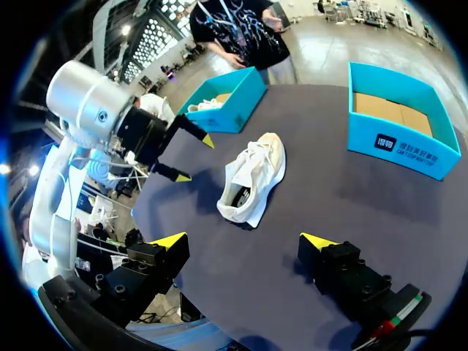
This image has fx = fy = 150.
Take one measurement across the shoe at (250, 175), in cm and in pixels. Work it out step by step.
True size ~ 13.2 cm
Edge pixels: (227, 164), (272, 187)
Size in pixels = sqrt((272 - 227)**2 + (187 - 164)**2) = 51 px
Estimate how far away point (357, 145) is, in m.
0.32
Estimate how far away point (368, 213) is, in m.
0.28
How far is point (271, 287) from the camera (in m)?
0.31
